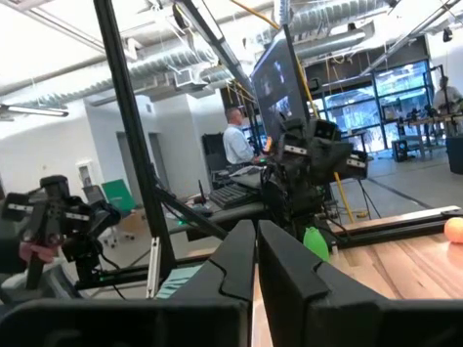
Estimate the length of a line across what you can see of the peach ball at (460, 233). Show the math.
Actual size ≈ 5.2 cm
Edge pixels: (460, 217), (460, 243)
Apparent size = 243 - 217 = 26 px
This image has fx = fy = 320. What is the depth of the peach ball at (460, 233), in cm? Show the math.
Depth = focal length × actual size / apparent size = 320 × 5.2 / 26 = 64.0 cm
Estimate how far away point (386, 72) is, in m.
5.19
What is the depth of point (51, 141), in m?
5.01
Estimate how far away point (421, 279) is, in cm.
53.1
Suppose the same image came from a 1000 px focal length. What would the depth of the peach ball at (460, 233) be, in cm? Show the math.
Depth = focal length × actual size / apparent size = 1000 × 5.2 / 26 = 200.0 cm
